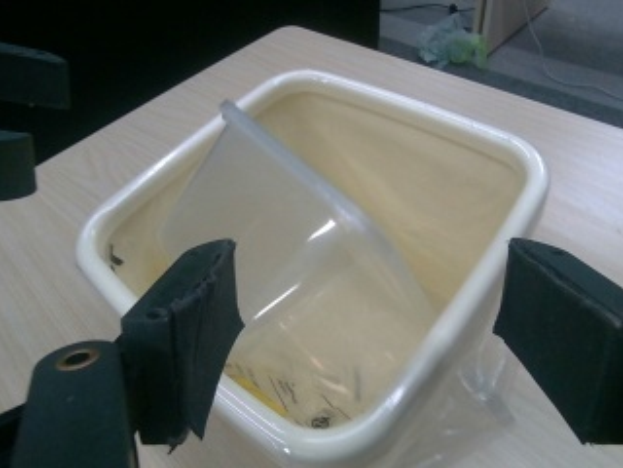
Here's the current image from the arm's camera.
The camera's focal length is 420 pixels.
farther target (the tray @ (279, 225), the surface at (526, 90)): The surface at (526, 90).
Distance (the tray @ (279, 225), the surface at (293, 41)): 484 mm.
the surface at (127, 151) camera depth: 483 mm.
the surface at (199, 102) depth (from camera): 526 mm.
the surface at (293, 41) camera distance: 592 mm.
